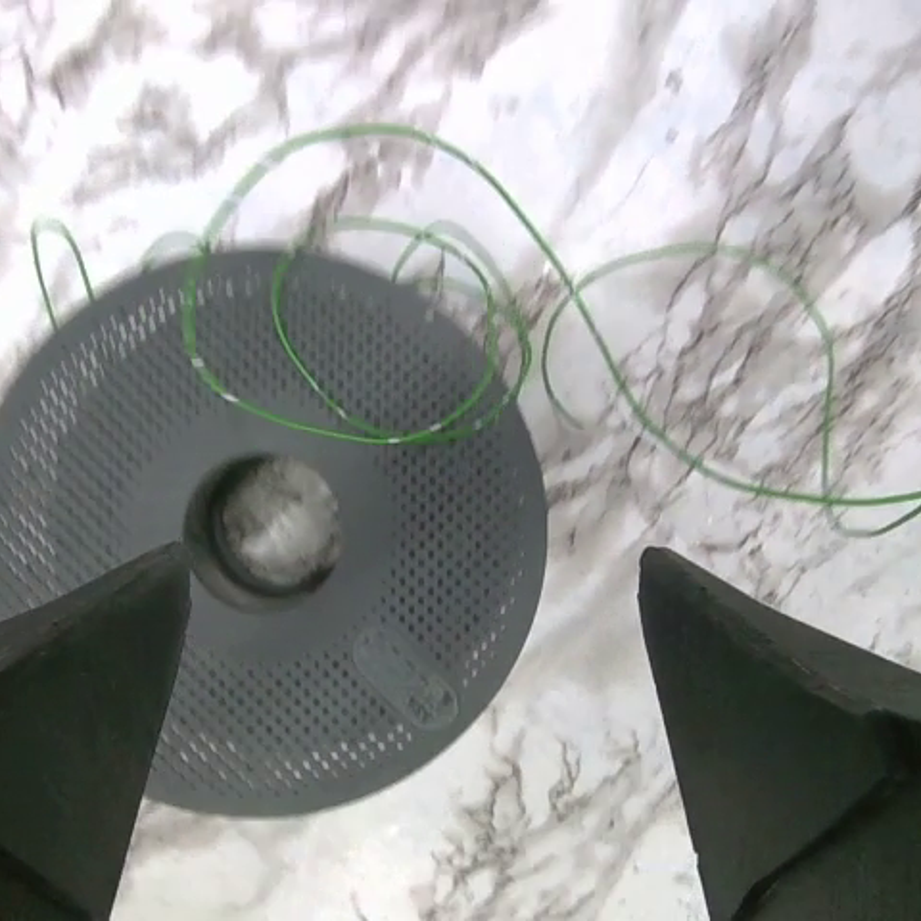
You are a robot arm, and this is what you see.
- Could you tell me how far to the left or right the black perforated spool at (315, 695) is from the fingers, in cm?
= left 3.9
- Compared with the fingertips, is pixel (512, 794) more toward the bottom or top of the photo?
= bottom
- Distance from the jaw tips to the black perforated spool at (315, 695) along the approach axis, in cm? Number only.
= 2.7
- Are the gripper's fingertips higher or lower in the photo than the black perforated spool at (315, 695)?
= higher
